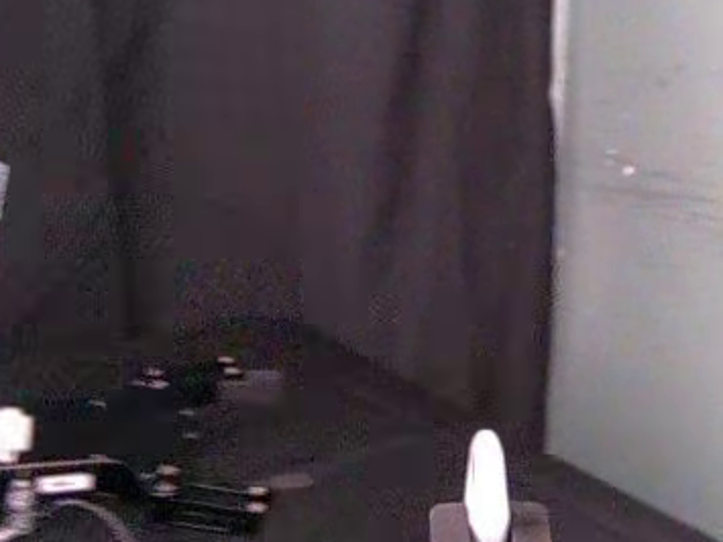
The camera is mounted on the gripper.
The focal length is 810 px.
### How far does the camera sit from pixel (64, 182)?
80.6 centimetres

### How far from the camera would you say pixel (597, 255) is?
93.3 centimetres

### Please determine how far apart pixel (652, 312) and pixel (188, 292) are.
51.9 centimetres

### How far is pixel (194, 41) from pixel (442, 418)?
45.1 centimetres

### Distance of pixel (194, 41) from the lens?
82.1 centimetres

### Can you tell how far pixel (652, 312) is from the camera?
88.2 centimetres

